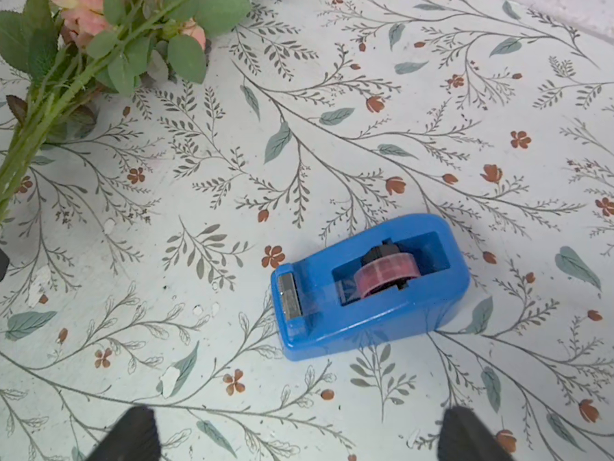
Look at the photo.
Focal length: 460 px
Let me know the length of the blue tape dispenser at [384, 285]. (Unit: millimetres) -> Approximately 114 millimetres
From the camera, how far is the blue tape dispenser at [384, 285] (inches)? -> Approximately 10.6 inches
